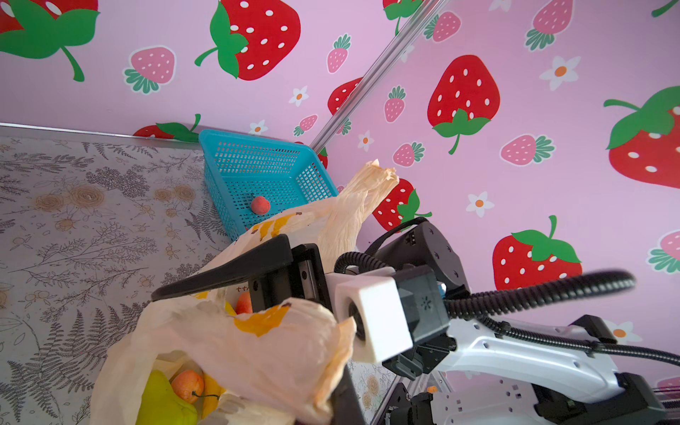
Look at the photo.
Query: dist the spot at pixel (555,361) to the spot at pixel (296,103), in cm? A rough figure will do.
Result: 73 centimetres
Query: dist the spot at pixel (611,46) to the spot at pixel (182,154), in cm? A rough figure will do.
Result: 92 centimetres
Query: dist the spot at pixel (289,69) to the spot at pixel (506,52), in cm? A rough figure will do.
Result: 52 centimetres
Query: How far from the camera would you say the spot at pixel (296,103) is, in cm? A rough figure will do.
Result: 70 centimetres
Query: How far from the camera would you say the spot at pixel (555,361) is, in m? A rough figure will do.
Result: 0.24 metres
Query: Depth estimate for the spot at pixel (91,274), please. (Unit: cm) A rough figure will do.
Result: 34 centimetres
